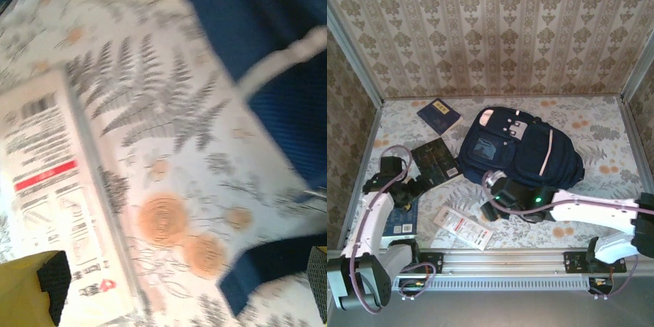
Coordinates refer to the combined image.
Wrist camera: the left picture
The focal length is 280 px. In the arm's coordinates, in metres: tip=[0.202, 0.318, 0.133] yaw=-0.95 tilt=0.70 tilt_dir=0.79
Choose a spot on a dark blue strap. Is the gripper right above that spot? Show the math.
Dark blue strap: at (275, 267)
Going straight down, the gripper lands at: (209, 243)
Error right in the picture ~ 0.043 m
Error up in the picture ~ -0.014 m
Picture right, in the arm's axes = (cos(yaw), sin(yaw)) = (cos(-0.95), sin(-0.95)) = (0.582, -0.813)
Picture up, in the arm's axes = (-sin(yaw), cos(yaw)) = (0.813, 0.582)
Move = error right * picture right + error up * picture up = 0.043 * (0.582, -0.813) + (-0.014) * (0.813, 0.582) = (0.014, -0.043) m
New position = tip + move = (0.202, 0.318) + (0.014, -0.043) = (0.216, 0.275) m
Distance to move = sqrt(0.014**2 + (-0.043)**2) = 0.045 m
Lined up (within 0.02 m)? 0.045 >= 0.02, so no
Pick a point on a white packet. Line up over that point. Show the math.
White packet: at (49, 193)
Going straight down, the gripper lands at: (209, 243)
Error right in the picture ~ -0.132 m
Error up in the picture ~ 0.042 m
Picture right, in the arm's axes = (cos(yaw), sin(yaw)) = (cos(-0.95), sin(-0.95)) = (0.582, -0.813)
Picture up, in the arm's axes = (-sin(yaw), cos(yaw)) = (0.813, 0.582)
Move = error right * picture right + error up * picture up = -0.132 * (0.582, -0.813) + 0.042 * (0.813, 0.582) = (-0.043, 0.132) m
New position = tip + move = (0.202, 0.318) + (-0.043, 0.132) = (0.159, 0.450) m
Distance to move = sqrt((-0.043)**2 + 0.132**2) = 0.139 m
Lined up before the move (within 0.02 m)? 0.139 >= 0.02, so no
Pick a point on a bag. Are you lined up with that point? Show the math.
Bag: at (324, 73)
Going straight down, the gripper lands at: (209, 243)
Error right in the picture ~ 0.074 m
Error up in the picture ~ 0.097 m
Picture right, in the arm's axes = (cos(yaw), sin(yaw)) = (cos(-0.95), sin(-0.95)) = (0.582, -0.813)
Picture up, in the arm's axes = (-sin(yaw), cos(yaw)) = (0.813, 0.582)
Move = error right * picture right + error up * picture up = 0.074 * (0.582, -0.813) + 0.097 * (0.813, 0.582) = (0.122, -0.004) m
New position = tip + move = (0.202, 0.318) + (0.122, -0.004) = (0.324, 0.314) m
Distance to move = sqrt(0.122**2 + (-0.004)**2) = 0.122 m
Lined up (within 0.02 m)? 0.122 >= 0.02, so no
